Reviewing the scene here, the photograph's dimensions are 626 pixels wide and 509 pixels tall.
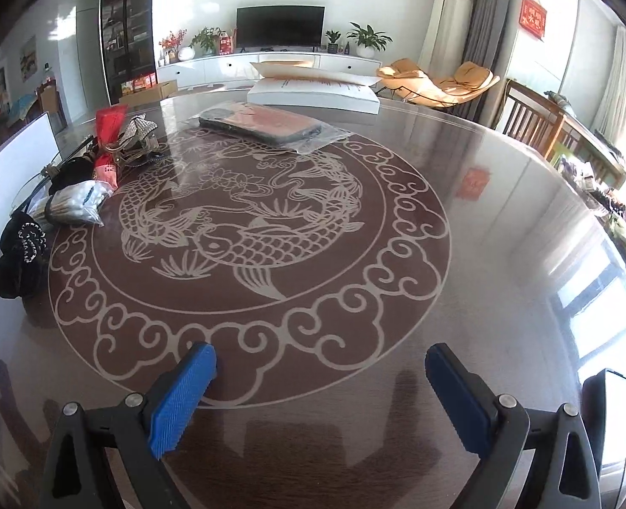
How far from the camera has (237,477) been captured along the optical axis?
0.078m

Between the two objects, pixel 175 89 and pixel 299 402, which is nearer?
pixel 299 402

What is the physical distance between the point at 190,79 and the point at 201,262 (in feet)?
10.129

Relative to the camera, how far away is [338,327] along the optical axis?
13.1 centimetres

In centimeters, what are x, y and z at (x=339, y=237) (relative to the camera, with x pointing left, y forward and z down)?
(-1.8, 17.4, -1.2)

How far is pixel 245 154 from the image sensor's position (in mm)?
244

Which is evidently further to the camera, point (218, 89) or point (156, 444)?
point (218, 89)

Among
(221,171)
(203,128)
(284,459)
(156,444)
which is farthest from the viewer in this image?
(203,128)

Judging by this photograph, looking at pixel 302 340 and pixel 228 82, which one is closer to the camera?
pixel 302 340

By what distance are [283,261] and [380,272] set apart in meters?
0.060

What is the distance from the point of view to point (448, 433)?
0.093 metres

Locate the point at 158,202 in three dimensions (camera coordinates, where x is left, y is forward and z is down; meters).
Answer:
(0.130, 0.189, -0.045)

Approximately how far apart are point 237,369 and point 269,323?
29 mm

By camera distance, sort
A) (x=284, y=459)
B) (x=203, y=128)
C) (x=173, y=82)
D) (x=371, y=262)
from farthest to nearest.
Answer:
(x=173, y=82) > (x=203, y=128) > (x=371, y=262) > (x=284, y=459)

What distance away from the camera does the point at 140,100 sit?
2000 mm

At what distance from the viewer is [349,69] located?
2.159 metres

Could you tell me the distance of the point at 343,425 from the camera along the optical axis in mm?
98

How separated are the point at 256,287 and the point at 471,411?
0.121 m

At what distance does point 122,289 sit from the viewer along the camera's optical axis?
0.439 ft

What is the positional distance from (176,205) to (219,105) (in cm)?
22.9

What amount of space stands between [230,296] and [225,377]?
0.046m

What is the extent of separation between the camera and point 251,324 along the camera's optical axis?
0.422 feet

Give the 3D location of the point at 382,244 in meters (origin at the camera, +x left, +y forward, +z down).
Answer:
(-0.047, 0.173, -0.007)
